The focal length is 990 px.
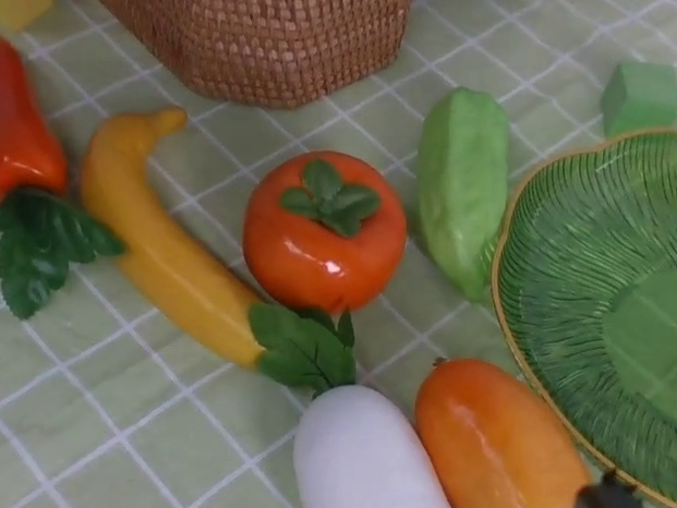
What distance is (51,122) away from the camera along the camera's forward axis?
0.571m

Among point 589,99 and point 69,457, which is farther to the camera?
point 589,99

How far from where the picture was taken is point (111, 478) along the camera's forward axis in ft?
1.441

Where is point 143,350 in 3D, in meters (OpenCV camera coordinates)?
(-0.097, 0.048, 0.485)

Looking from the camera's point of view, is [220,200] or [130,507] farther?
[220,200]

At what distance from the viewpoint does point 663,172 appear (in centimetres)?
58.9

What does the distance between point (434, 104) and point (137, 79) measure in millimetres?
180

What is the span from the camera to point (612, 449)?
491 mm

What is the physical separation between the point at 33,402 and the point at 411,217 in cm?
23.8

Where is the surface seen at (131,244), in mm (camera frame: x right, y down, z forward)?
(-104, -5, 491)

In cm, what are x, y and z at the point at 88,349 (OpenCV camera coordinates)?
(-12.3, 4.7, 48.0)

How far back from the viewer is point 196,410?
469 mm

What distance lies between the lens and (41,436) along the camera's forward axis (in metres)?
0.446

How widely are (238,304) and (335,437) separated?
0.087 m

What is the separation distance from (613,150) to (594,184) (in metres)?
0.021

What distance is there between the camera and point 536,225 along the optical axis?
0.561 metres

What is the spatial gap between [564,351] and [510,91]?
20.3cm

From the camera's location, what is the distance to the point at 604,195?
1.908ft

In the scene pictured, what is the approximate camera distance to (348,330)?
47.0cm

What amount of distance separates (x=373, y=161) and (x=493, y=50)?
142 millimetres

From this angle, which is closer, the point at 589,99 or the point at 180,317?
the point at 180,317
